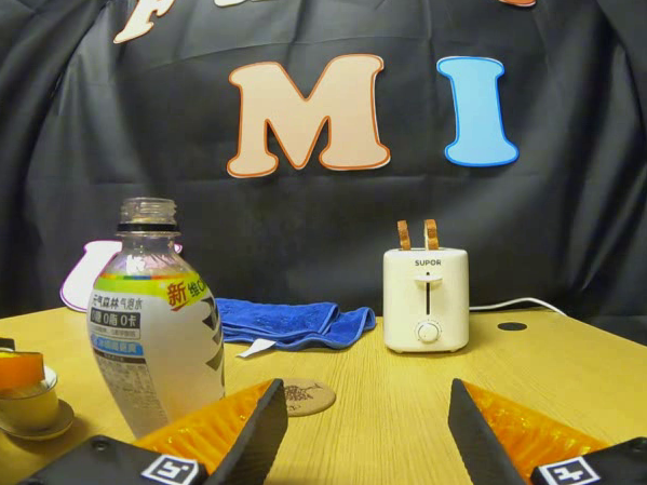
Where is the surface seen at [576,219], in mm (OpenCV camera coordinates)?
(530, -53, 592)

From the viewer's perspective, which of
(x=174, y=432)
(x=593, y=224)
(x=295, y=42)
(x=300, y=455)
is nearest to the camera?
(x=174, y=432)

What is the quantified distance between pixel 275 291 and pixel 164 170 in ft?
1.514

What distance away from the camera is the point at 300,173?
2.484ft

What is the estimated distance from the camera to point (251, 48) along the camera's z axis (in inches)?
30.22

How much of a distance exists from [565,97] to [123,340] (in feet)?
2.821

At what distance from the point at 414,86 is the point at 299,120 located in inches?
10.74

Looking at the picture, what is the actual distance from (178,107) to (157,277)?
2.850 ft

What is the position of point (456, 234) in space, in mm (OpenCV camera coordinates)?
(274, -17, 680)

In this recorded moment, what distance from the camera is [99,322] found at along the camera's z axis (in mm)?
120

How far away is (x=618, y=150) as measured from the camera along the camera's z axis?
0.519 meters

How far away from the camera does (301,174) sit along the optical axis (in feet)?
2.484

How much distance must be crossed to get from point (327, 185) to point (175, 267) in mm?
620

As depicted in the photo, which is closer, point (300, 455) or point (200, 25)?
point (300, 455)

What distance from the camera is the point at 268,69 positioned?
761 mm

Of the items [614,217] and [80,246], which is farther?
[80,246]

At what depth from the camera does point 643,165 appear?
1.629 ft

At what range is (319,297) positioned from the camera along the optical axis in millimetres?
774

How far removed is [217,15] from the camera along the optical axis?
2.601ft

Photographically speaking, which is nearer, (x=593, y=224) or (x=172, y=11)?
(x=593, y=224)

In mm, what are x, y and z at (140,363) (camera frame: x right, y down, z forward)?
(-76, 55, 120)

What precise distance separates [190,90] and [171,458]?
0.960 metres

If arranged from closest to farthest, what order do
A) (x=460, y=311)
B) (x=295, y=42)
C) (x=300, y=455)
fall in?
(x=300, y=455)
(x=460, y=311)
(x=295, y=42)
